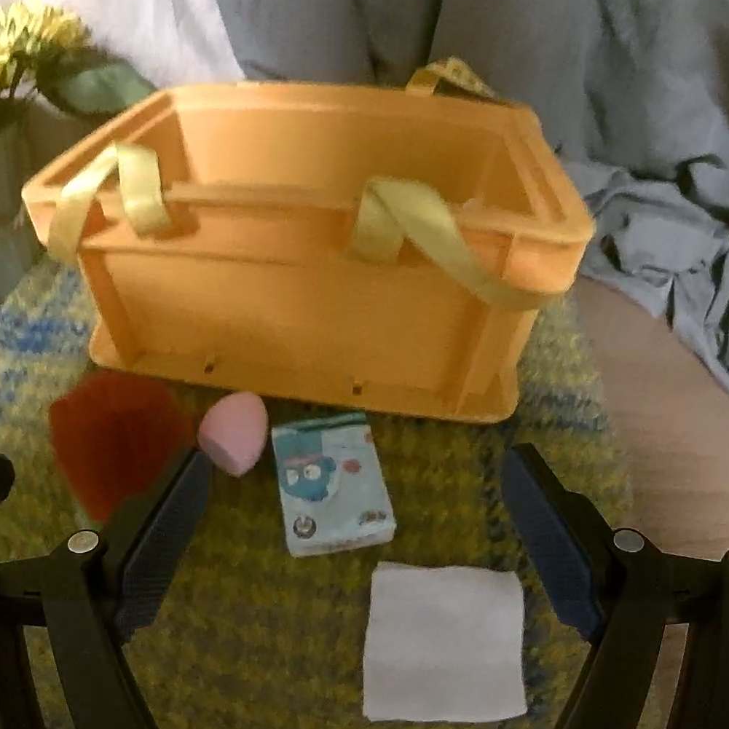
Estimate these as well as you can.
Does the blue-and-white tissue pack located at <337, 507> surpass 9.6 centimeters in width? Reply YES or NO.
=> NO
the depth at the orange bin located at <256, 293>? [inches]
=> The orange bin located at <256, 293> sits about 8.8 inches away.
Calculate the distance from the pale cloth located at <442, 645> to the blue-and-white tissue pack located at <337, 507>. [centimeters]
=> The distance is about 8.4 centimeters.
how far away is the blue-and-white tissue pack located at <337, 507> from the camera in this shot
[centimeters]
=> Roughly 19.4 centimeters from the viewpoint.
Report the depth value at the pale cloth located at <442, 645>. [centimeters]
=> That's 16.2 centimeters.
